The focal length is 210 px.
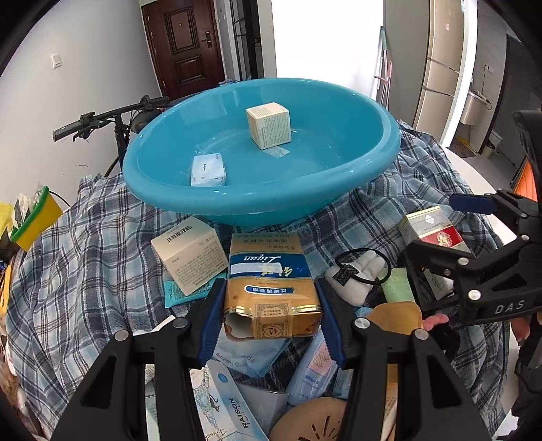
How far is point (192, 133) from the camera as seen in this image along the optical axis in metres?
0.32

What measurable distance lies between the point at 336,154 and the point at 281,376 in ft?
0.99

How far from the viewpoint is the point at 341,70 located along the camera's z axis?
1201mm

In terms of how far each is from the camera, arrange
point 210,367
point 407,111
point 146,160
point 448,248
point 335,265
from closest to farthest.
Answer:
point 448,248 → point 210,367 → point 335,265 → point 146,160 → point 407,111

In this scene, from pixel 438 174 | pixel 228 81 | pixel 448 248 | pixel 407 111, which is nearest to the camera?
pixel 448 248

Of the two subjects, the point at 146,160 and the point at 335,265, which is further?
the point at 146,160

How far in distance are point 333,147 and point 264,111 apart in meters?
0.13

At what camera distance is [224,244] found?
0.734ft

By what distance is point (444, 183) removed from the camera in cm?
26.4

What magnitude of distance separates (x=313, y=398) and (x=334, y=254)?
14.2 cm

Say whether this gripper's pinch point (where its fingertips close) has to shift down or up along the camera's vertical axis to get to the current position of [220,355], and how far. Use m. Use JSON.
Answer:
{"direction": "down", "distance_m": 0.060}

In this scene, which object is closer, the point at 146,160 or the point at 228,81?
the point at 146,160

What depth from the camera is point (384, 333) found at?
0.217 ft

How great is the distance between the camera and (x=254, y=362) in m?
0.13

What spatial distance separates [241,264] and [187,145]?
0.27 m

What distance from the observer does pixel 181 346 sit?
65 millimetres

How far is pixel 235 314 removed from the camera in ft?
0.31

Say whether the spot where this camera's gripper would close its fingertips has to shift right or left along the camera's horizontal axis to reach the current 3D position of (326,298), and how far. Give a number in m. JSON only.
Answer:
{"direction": "right", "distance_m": 0.028}

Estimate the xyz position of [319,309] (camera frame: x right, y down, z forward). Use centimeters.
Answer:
(2.4, 4.0, 9.7)

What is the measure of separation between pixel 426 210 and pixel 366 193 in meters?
0.08

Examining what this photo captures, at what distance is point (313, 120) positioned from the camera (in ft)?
1.09

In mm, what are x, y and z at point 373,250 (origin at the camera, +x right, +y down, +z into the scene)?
(106, 22, 196)

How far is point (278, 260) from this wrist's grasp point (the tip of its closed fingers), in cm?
1.5

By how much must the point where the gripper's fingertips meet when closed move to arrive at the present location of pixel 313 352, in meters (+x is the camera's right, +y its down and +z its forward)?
(0.034, 0.062, 0.010)

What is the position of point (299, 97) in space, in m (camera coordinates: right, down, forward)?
(0.053, -0.239, 0.324)

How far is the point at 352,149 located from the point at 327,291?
9.48 inches

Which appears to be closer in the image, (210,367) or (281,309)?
(281,309)
